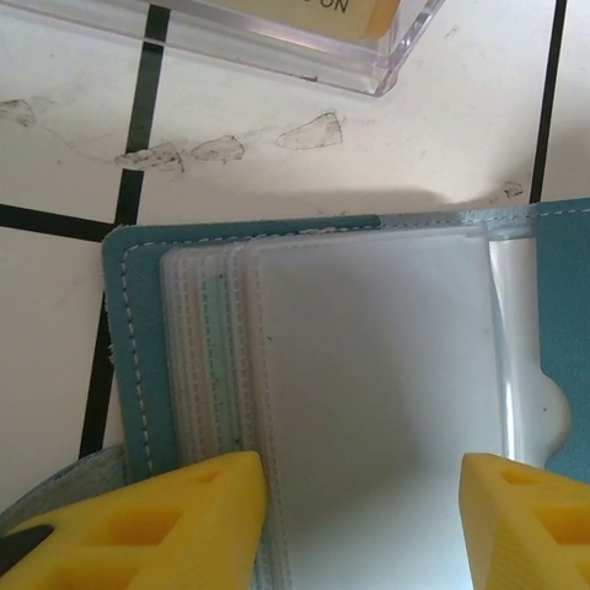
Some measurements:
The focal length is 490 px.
Query: Quick one: fingertip distance to the tan credit card at (x=339, y=19)?
(1) 8.9 cm
(2) 17.0 cm
Result: 1
